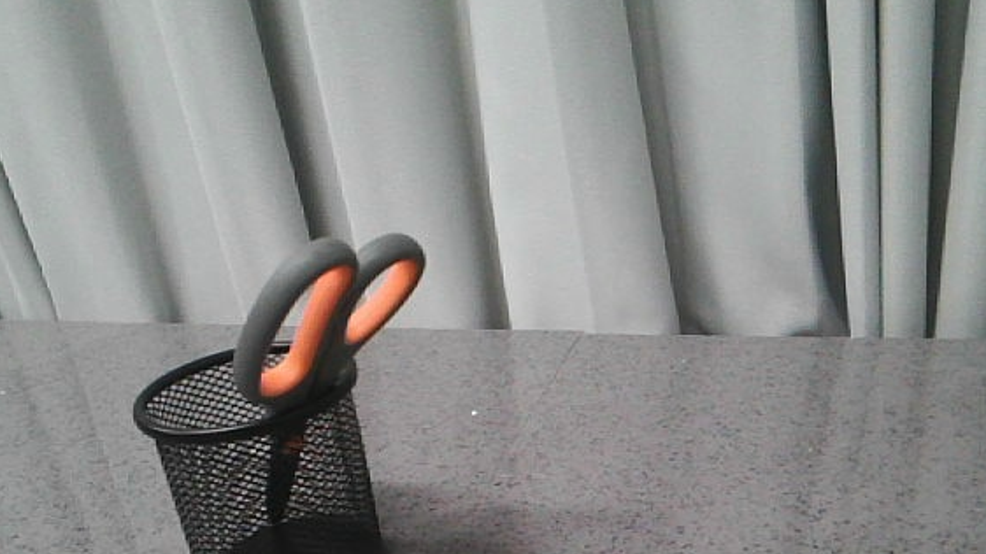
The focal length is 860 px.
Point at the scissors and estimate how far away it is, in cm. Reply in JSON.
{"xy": [339, 325], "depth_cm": 30.3}
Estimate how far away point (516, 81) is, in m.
0.59
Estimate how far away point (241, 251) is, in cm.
70.2
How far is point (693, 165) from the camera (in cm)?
61.3
